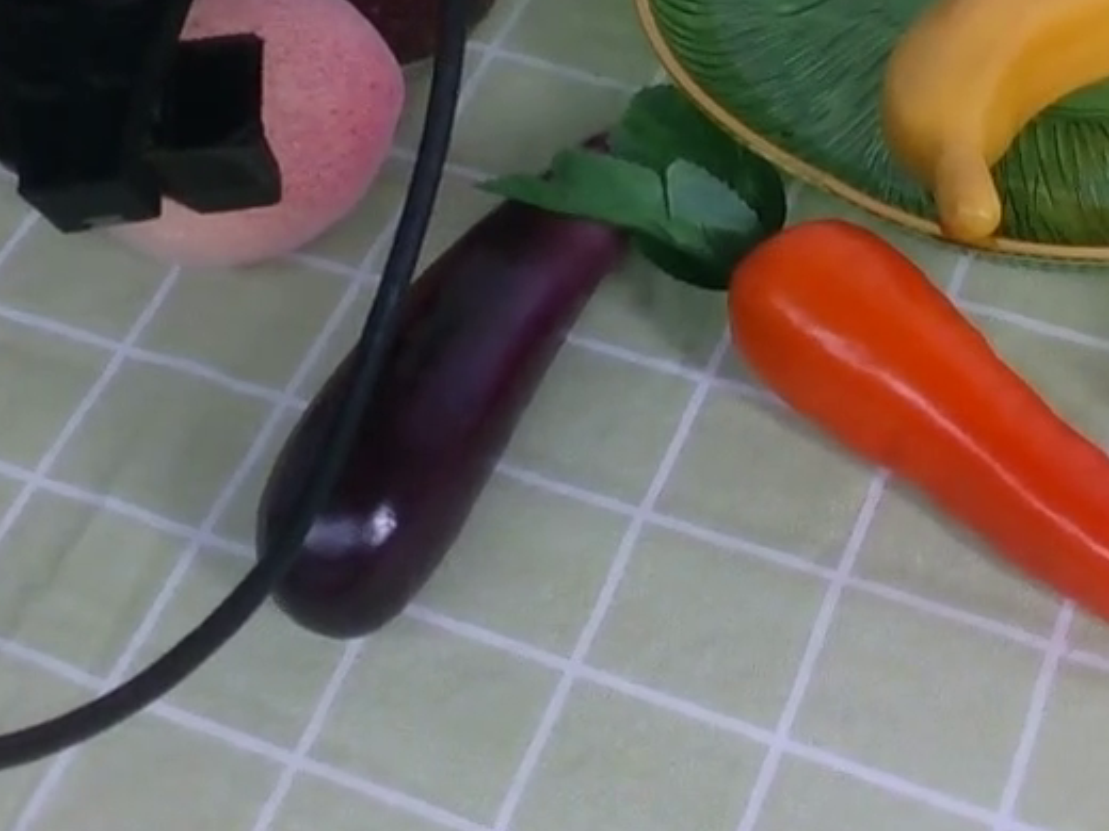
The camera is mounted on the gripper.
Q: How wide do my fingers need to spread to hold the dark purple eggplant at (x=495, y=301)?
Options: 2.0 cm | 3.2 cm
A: 3.2 cm
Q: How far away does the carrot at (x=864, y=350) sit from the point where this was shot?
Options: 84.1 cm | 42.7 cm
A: 42.7 cm
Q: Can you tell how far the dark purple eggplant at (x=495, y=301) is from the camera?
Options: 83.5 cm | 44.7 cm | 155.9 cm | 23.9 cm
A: 44.7 cm
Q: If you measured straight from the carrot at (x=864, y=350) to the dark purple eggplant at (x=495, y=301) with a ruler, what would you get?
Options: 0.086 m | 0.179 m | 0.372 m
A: 0.086 m
